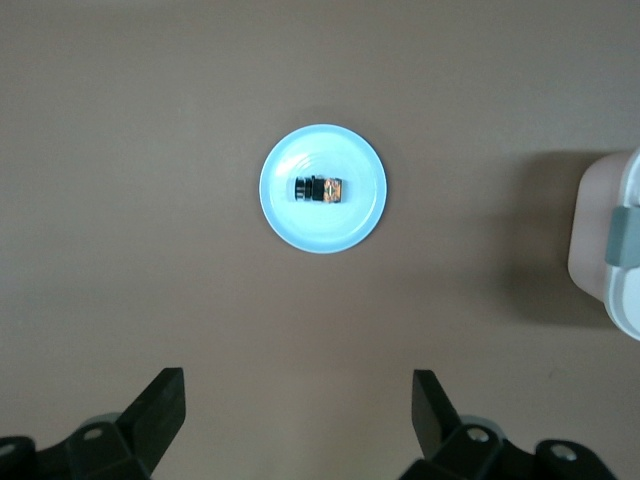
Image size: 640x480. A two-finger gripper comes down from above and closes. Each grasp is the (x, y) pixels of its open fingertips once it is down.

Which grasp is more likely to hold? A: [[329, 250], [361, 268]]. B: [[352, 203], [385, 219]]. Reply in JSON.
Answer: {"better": "B", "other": "finger_hits_object"}

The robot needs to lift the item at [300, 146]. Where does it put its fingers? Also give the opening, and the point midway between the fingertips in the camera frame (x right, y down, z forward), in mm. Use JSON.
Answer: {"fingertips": [[329, 208], [341, 173]], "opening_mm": 54, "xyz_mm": [19, -78, 570]}

